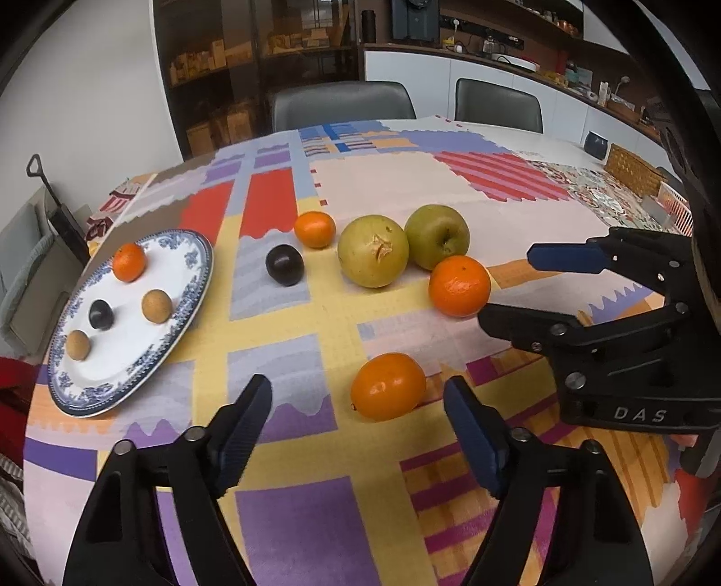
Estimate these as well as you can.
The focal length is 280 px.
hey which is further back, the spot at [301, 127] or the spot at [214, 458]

Probably the spot at [301, 127].

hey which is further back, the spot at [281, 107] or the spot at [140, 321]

Probably the spot at [281, 107].

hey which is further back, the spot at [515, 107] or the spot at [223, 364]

Probably the spot at [515, 107].

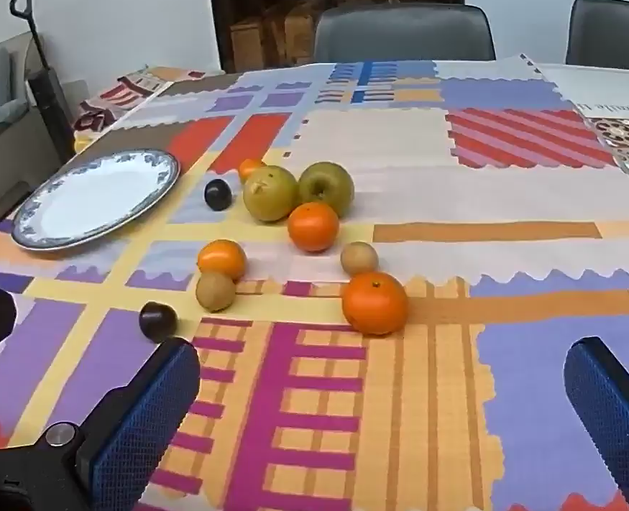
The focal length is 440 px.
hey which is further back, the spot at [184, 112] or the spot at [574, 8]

Probably the spot at [574, 8].

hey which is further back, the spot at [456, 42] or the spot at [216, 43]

Probably the spot at [216, 43].

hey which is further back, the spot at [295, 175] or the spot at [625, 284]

Probably the spot at [295, 175].

